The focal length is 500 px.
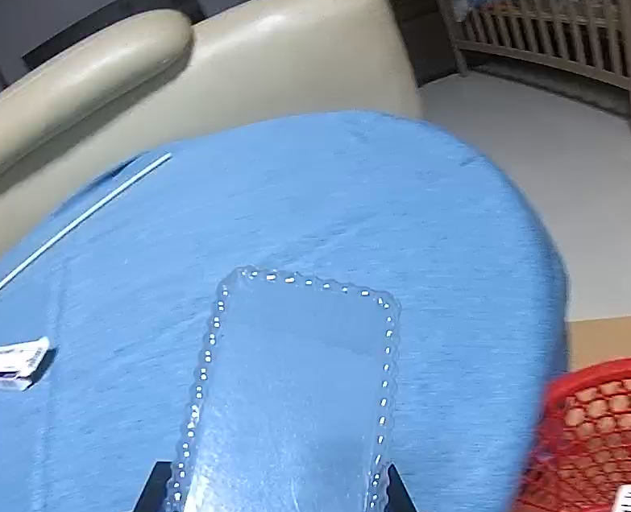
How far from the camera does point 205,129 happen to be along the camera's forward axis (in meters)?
0.843

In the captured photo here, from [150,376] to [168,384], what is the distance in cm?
2.3

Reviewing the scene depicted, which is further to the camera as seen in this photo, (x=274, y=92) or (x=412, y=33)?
(x=412, y=33)

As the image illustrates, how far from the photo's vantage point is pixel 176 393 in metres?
0.305

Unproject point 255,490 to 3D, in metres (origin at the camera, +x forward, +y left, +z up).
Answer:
(0.091, 0.012, -0.047)

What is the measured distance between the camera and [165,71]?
2.582ft

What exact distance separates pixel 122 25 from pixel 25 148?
0.900 ft

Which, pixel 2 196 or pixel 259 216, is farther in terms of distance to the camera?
pixel 2 196

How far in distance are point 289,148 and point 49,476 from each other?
18.11 inches

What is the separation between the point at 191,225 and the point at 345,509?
18.23 inches

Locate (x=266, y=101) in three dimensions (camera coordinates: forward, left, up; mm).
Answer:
(847, 81, 277)

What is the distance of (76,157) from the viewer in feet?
2.614

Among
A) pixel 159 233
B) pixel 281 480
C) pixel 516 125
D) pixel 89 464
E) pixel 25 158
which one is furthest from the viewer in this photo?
pixel 516 125

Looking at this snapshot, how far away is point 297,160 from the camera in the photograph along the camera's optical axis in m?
0.563

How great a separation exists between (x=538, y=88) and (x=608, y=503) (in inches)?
88.63

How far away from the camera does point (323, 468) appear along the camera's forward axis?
0.094 meters

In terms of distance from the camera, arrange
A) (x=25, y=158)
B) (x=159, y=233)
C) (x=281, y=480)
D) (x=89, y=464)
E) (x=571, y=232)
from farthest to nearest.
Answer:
(x=571, y=232) → (x=25, y=158) → (x=159, y=233) → (x=89, y=464) → (x=281, y=480)

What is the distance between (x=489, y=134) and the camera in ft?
6.146

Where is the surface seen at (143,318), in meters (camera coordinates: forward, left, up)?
(0.398, 0.144, -0.050)

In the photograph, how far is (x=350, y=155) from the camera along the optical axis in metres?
0.519

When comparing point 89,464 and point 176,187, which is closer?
point 89,464

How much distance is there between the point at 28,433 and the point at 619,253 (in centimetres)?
129.7

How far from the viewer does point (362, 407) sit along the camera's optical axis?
0.337 feet
